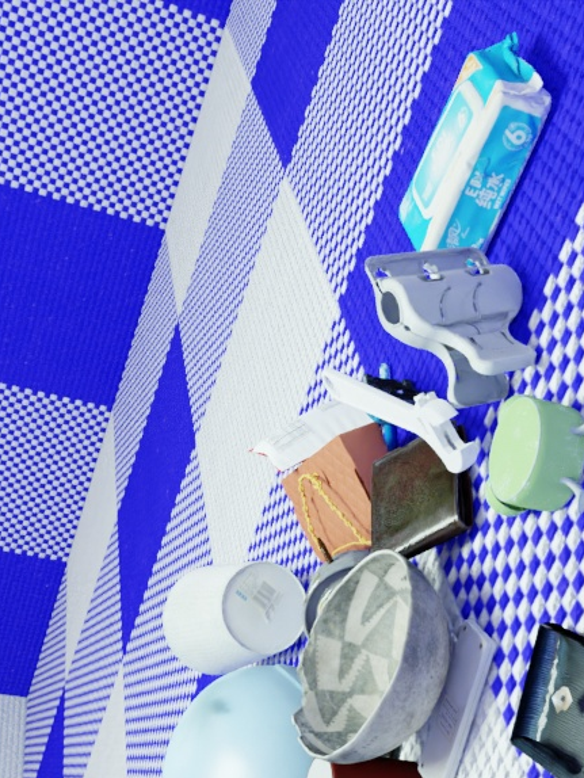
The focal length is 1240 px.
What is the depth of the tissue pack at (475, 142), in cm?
112.3
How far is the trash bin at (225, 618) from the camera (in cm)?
144.5
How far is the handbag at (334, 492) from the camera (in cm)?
124.2
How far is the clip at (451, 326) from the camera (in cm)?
101.9
